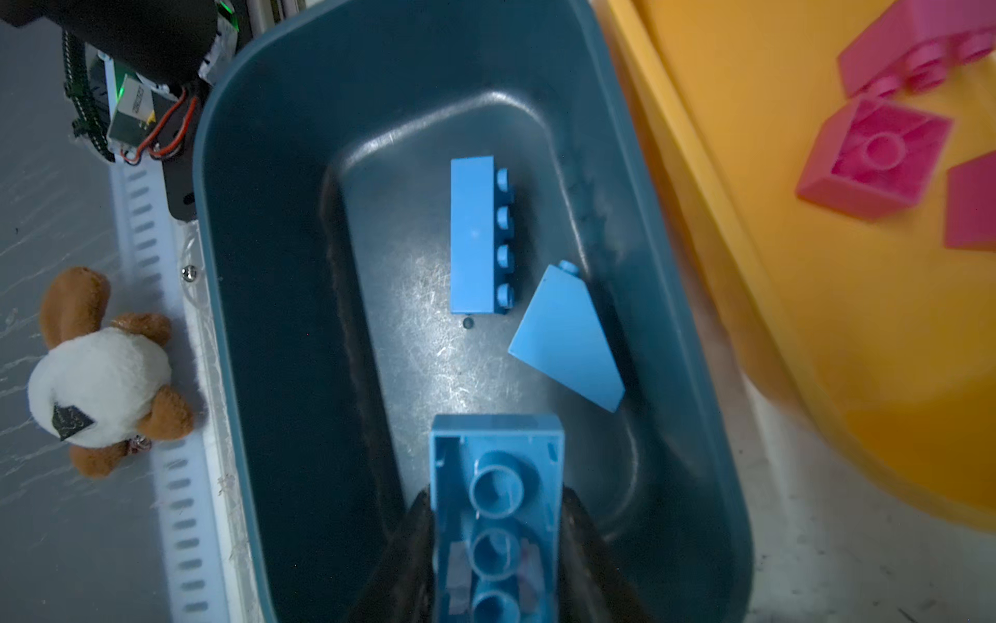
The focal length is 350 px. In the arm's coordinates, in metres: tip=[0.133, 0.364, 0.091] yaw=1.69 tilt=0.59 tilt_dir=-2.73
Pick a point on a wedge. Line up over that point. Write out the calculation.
Wedge: at (566, 346)
Spot straight below the gripper: (497, 507)
Gap right in the image ≈ 0.020 m
Gap up in the image ≈ 0.041 m
Image right, in the arm's axes = (cos(yaw), sin(yaw)) = (cos(1.69), sin(1.69)) = (-0.119, 0.993)
Image up, in the arm's axes = (-sin(yaw), cos(yaw)) = (-0.993, -0.119)
Move = gap right * image right + gap up * image up = 0.020 * (-0.119, 0.993) + 0.041 * (-0.993, -0.119) = (-0.043, 0.015) m
Goal = tip + move = (0.133, 0.364) + (-0.043, 0.015) = (0.090, 0.379) m
Length of the move = sqrt((-0.043)^2 + 0.015^2) = 0.046 m
Lined up to begin with (within 0.02 m)? 0.046 >= 0.02, so no
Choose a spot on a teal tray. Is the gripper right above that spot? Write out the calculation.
Teal tray: at (259, 323)
Spot straight below the gripper: (497, 507)
Gap right in the image ≈ -0.108 m
Gap up in the image ≈ 0.049 m
Image right, in the arm's axes = (cos(yaw), sin(yaw)) = (cos(1.69), sin(1.69)) = (-0.119, 0.993)
Image up, in the arm's axes = (-sin(yaw), cos(yaw)) = (-0.993, -0.119)
Move = gap right * image right + gap up * image up = -0.108 * (-0.119, 0.993) + 0.049 * (-0.993, -0.119) = (-0.036, -0.113) m
Goal = tip + move = (0.133, 0.364) + (-0.036, -0.113) = (0.097, 0.251) m
Length of the move = sqrt((-0.036)^2 + (-0.113)^2) = 0.119 m
Lined up (within 0.02 m)? 0.119 >= 0.02, so no
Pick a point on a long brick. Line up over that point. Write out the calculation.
Long brick: at (474, 231)
Spot straight below the gripper: (497, 507)
Gap right in the image ≈ -0.019 m
Gap up in the image ≈ 0.087 m
Image right, in the arm's axes = (cos(yaw), sin(yaw)) = (cos(1.69), sin(1.69)) = (-0.119, 0.993)
Image up, in the arm's axes = (-sin(yaw), cos(yaw)) = (-0.993, -0.119)
Move = gap right * image right + gap up * image up = -0.019 * (-0.119, 0.993) + 0.087 * (-0.993, -0.119) = (-0.084, -0.029) m
Goal = tip + move = (0.133, 0.364) + (-0.084, -0.029) = (0.049, 0.335) m
Length of the move = sqrt((-0.084)^2 + (-0.029)^2) = 0.089 m
Lined up to begin with (within 0.02 m)? 0.089 >= 0.02, so no
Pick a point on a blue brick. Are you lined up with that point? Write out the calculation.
Blue brick: at (496, 447)
Spot straight below the gripper: (497, 507)
Gap right in the image ≈ 0.002 m
Gap up in the image ≈ 0.019 m
Image right, in the arm's axes = (cos(yaw), sin(yaw)) = (cos(1.69), sin(1.69)) = (-0.119, 0.993)
Image up, in the arm's axes = (-sin(yaw), cos(yaw)) = (-0.993, -0.119)
Move = gap right * image right + gap up * image up = 0.002 * (-0.119, 0.993) + 0.019 * (-0.993, -0.119) = (-0.019, 0.000) m
Goal = tip + move = (0.133, 0.364) + (-0.019, 0.000) = (0.114, 0.364) m
Length of the move = sqrt((-0.019)^2 + 0.000^2) = 0.019 m
Lined up (within 0.02 m)? 0.019 < 0.02, so yes
